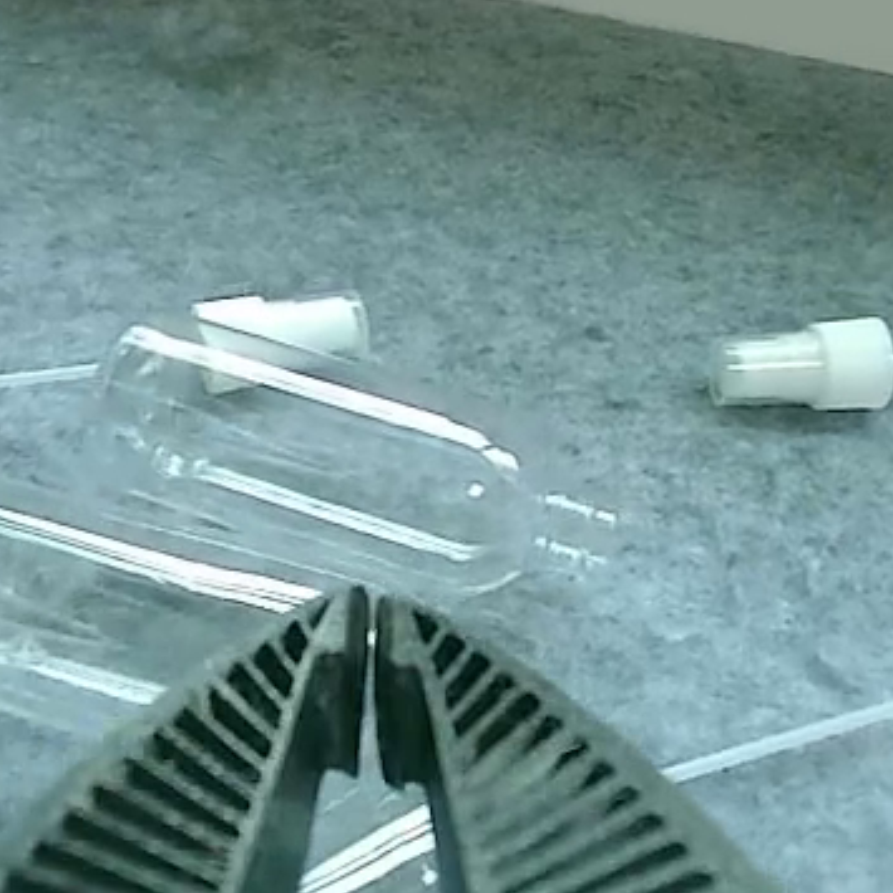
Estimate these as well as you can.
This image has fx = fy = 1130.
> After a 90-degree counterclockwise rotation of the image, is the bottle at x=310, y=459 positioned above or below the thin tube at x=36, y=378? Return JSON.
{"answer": "above"}
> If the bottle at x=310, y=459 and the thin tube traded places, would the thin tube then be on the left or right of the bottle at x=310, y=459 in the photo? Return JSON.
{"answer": "right"}
